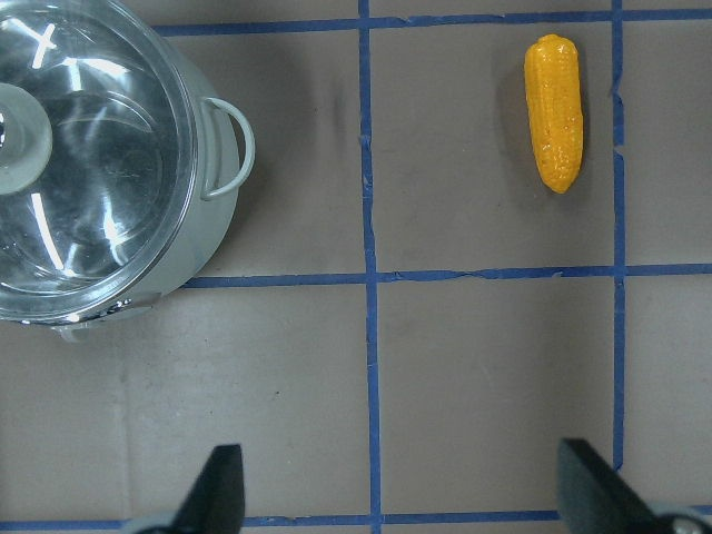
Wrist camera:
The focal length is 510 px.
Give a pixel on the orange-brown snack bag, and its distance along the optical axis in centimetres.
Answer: not visible
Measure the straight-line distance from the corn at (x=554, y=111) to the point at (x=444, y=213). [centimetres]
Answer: 12.9
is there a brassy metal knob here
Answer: no
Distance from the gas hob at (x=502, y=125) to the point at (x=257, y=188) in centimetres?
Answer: not in view
